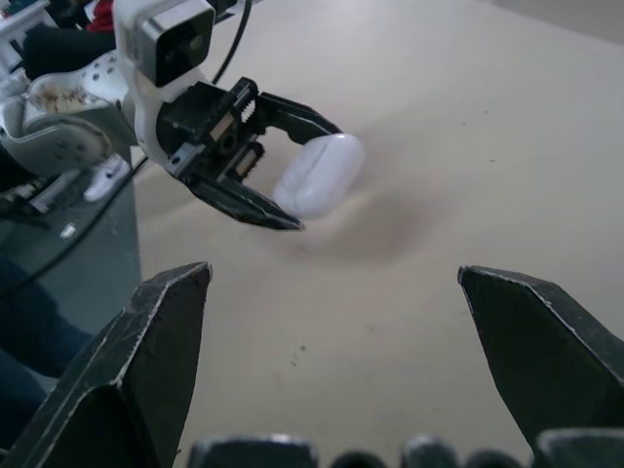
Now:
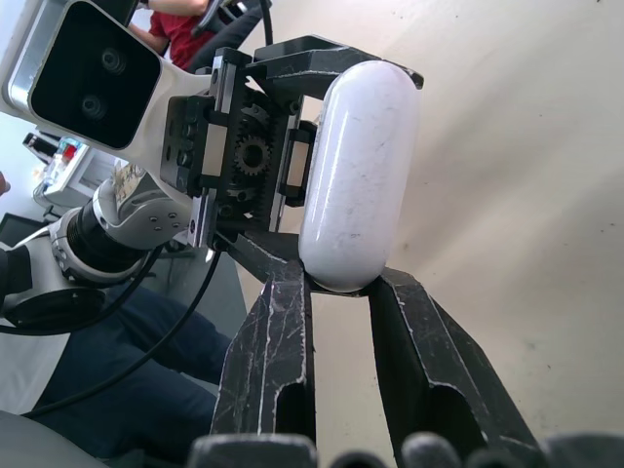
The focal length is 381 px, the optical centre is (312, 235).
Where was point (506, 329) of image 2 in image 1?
[361, 315]
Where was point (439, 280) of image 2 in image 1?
[323, 277]
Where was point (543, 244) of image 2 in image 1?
[397, 266]
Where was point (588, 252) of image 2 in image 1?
[421, 276]
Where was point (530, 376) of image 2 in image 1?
[369, 346]
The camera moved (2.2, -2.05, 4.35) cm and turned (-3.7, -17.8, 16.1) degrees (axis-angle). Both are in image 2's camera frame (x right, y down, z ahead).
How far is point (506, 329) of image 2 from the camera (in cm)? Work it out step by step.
Match in image 1: (361, 315)
Lens distortion: small
Corrected for the turn = (361, 315) rotated by (3.7, 17.8, -16.1) degrees = (508, 261)
Parallax in y = 261 - 329 = -68 px
Pixels from centre = 261 - 235 = 26 px
Depth = (focal length * move down - pixels from centre * move ahead) / parallax = (381 * (-2.05) - 26 * 4.35) / (-68) = (-781.05 - 113.1) / (-68) = -894.15 / (-68) = 13.1 cm
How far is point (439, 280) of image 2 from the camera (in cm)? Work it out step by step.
Match in image 1: (323, 277)
Lens distortion: small
Corrected for the turn = (323, 277) rotated by (3.7, 17.8, -16.1) degrees = (453, 232)
Parallax in y = 232 - 280 = -48 px
Pixels from centre = 232 - 235 = -3 px
Depth = (focal length * move down - pixels from centre * move ahead) / parallax = (381 * (-2.05) - (-3) * 4.35) / (-48) = (-781.05 - (-13.05)) / (-48) = -768 / (-48) = 16.0 cm
